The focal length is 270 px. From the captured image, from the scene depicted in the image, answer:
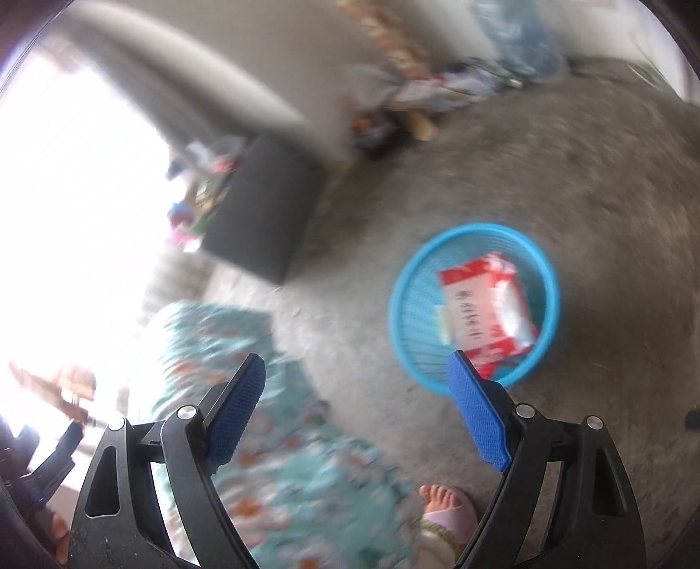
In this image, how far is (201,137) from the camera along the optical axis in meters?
0.89

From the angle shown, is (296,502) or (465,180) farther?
(465,180)

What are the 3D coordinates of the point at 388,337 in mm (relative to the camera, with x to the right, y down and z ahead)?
(75, 120, 657)

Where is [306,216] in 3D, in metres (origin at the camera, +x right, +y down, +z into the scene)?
(-0.227, -0.316, 1.134)

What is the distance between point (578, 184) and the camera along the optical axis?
17.36 inches

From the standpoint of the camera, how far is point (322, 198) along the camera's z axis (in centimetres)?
113.7

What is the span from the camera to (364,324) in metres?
0.72

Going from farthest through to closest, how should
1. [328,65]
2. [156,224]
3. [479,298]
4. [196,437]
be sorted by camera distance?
[156,224], [328,65], [479,298], [196,437]

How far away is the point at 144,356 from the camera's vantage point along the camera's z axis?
0.32 meters

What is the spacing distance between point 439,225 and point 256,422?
619 millimetres

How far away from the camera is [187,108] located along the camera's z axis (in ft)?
2.73

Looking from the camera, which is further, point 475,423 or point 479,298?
point 479,298

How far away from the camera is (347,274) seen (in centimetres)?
84.0

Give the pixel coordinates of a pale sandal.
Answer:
(446, 508)

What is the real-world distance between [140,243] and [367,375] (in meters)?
2.07

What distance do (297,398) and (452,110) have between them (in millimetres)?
1039

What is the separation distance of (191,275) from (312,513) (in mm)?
2279

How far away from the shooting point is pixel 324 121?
0.96m
